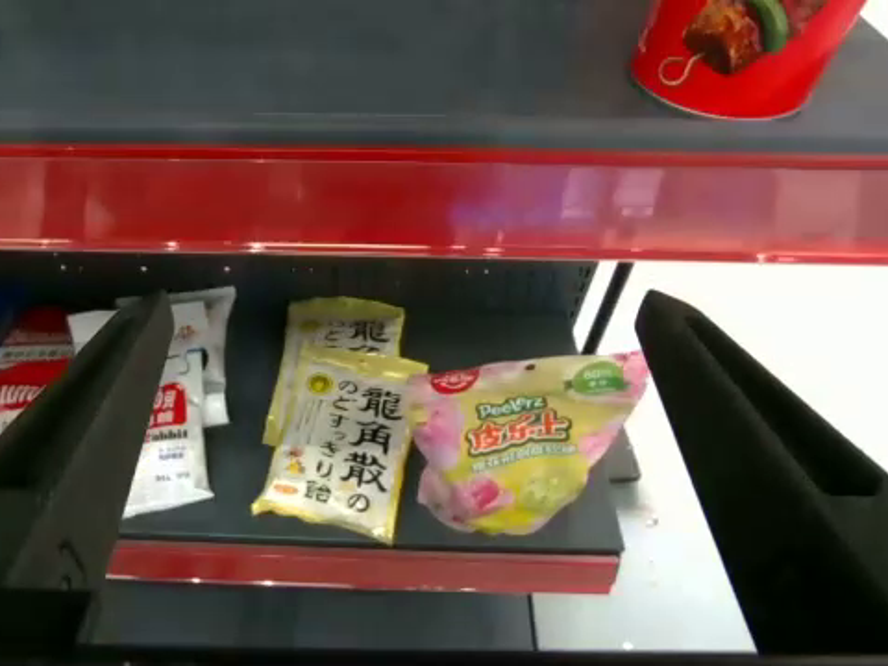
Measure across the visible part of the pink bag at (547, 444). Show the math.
Actual span ≈ 15.5 cm
Edge pixels: (424, 457), (617, 437)
Span in pixels = √((617 − 424)² + (457 − 437)²) = 194 px
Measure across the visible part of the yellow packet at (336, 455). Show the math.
Actual span ≈ 18.0 cm
Edge pixels: (322, 523), (360, 353)
Span in pixels = √((360 − 322)² + (523 − 353)²) = 174 px
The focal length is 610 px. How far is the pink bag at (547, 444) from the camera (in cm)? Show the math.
Distance from the camera = focal length × actual span ÷ span in pixels = 610 × 15.5 ÷ 194 = 48.7 cm
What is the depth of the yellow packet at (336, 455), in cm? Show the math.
Distance from the camera = focal length × actual span ÷ span in pixels = 610 × 18.0 ÷ 174 = 63.1 cm
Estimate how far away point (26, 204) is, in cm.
22.3
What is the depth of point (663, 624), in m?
0.95
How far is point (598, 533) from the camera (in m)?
0.56
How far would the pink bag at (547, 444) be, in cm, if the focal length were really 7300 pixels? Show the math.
Distance from the camera = focal length × actual span ÷ span in pixels = 7300 × 15.5 ÷ 194 = 583.2 cm
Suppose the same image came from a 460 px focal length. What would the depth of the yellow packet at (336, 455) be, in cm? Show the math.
Distance from the camera = focal length × actual span ÷ span in pixels = 460 × 18.0 ÷ 174 = 47.6 cm
